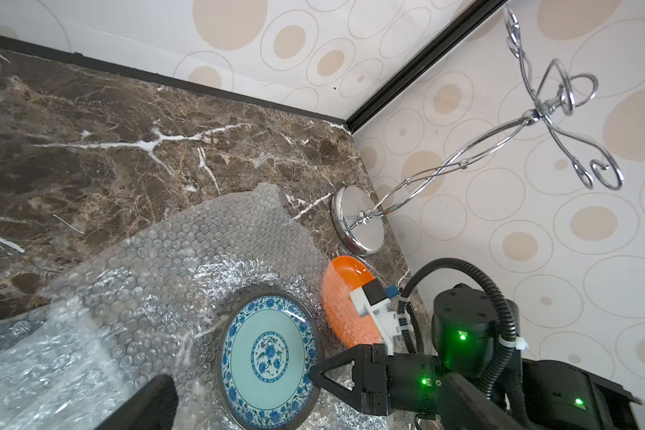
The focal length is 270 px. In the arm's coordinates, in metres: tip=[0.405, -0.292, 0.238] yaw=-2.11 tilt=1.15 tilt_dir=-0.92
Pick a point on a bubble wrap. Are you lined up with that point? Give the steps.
Bubble wrap: pixel (161, 289)
Where the gripper would land if it went straight down: (150, 401)
Offset right in the image ≈ -0.015 m (measured in the arm's xy plane; from this camera angle, the point appears right of the landing spot)
Offset up in the image ≈ 0.097 m
Image right, in the arm's axes = (cos(yaw), sin(yaw)) = (cos(-2.11), sin(-2.11)) = (-0.513, -0.858)
Image up, in the arm's axes = (-sin(yaw), cos(yaw)) = (0.858, -0.513)
Move = offset right × image right + offset up × image up = -0.015 × (-0.513, -0.858) + 0.097 × (0.858, -0.513) = (0.091, -0.037) m
Target = tip + move = (0.405, -0.292) + (0.091, -0.037) = (0.496, -0.329) m
Length of the move = √(0.091² + (-0.037)²) = 0.098 m
Lined up (within 0.02 m)? 0.098 ≥ 0.02, so no
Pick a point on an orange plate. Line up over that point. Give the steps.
Orange plate: pixel (346, 274)
Where the gripper would land if it went straight down: (150, 401)
Offset right in the image ≈ 0.255 m
Offset up in the image ≈ 0.180 m
Image right, in the arm's axes = (cos(yaw), sin(yaw)) = (cos(-2.11), sin(-2.11)) = (-0.513, -0.858)
Image up, in the arm's axes = (-sin(yaw), cos(yaw)) = (0.858, -0.513)
Move = offset right × image right + offset up × image up = 0.255 × (-0.513, -0.858) + 0.180 × (0.858, -0.513) = (0.024, -0.311) m
Target = tip + move = (0.405, -0.292) + (0.024, -0.311) = (0.429, -0.603) m
Length of the move = √(0.024² + (-0.311)²) = 0.312 m
Lined up before moving (within 0.02 m)? 0.312 ≥ 0.02, so no
